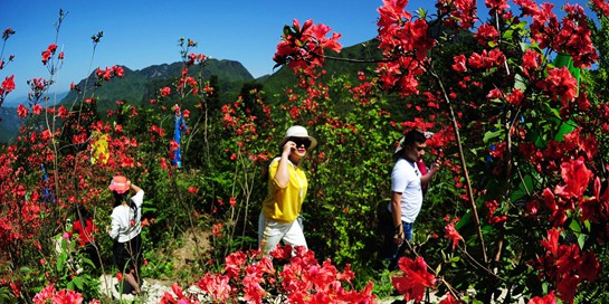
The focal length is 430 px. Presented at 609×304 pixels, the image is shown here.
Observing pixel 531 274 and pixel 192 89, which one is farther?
pixel 192 89

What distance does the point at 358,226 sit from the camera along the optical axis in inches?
176

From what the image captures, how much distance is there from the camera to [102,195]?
533 centimetres

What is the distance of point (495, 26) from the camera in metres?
1.62

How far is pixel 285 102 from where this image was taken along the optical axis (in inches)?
280

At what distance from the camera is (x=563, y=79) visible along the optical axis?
3.91 ft

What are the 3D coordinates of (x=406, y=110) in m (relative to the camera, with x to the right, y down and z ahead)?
(2.04, -0.84, 8.49)

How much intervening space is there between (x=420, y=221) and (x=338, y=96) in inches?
96.0

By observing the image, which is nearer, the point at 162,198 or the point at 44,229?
the point at 44,229

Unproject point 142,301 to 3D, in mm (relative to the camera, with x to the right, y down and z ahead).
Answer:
(-875, 807, 2336)

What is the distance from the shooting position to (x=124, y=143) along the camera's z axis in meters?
5.49

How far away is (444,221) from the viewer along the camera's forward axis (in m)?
4.40

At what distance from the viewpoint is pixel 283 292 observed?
5.00 feet

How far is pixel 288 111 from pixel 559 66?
4.11 m

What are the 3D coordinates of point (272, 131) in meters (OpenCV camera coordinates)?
(-0.45, -0.29, 5.98)

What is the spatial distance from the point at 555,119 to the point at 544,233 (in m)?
0.44

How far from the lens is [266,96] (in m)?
8.57

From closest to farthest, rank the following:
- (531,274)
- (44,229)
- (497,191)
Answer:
(531,274)
(497,191)
(44,229)

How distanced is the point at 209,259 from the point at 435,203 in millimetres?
2649

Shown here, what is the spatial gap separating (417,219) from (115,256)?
3146 millimetres

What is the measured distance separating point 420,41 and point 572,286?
0.73 m

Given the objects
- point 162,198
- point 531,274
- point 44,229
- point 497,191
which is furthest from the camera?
point 162,198

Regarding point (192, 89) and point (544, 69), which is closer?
point (544, 69)
